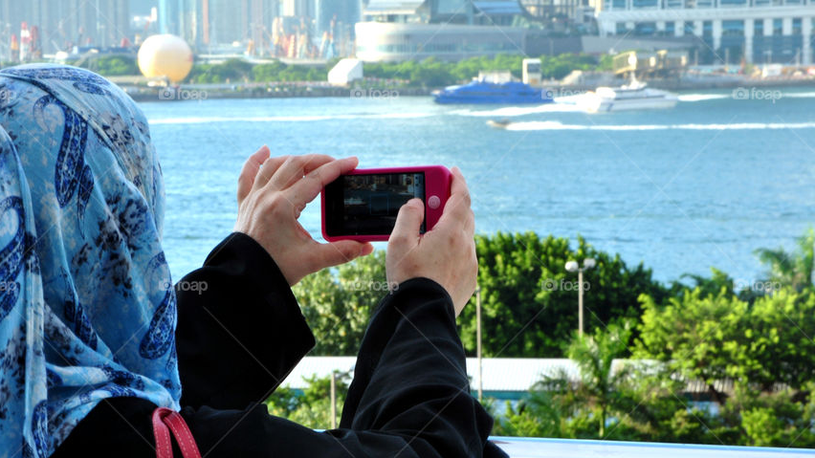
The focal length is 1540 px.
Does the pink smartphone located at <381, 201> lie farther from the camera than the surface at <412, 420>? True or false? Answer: True.
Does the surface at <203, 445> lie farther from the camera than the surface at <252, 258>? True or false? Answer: False.
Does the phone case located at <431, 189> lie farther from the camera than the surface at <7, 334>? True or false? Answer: True.
